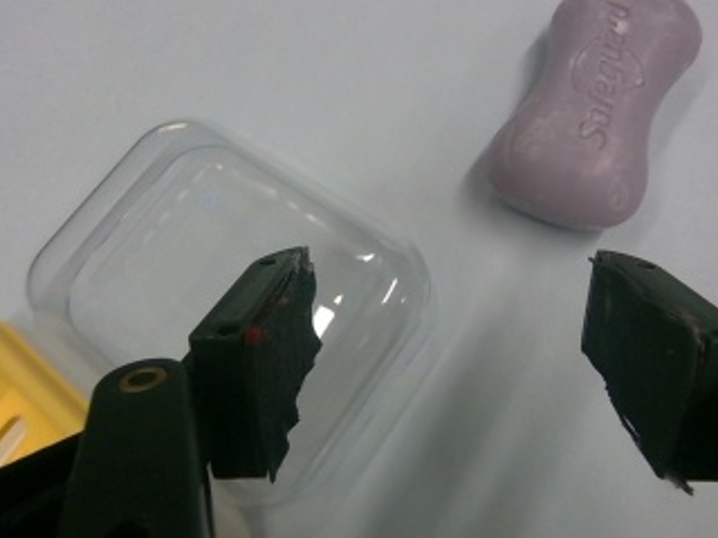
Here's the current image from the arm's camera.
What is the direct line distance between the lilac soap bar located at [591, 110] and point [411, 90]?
Best guess: 7.9 cm.
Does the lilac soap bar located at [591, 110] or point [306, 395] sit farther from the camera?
Point [306, 395], it's more distant.
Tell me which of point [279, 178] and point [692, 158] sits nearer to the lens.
Point [692, 158] is nearer the lens.
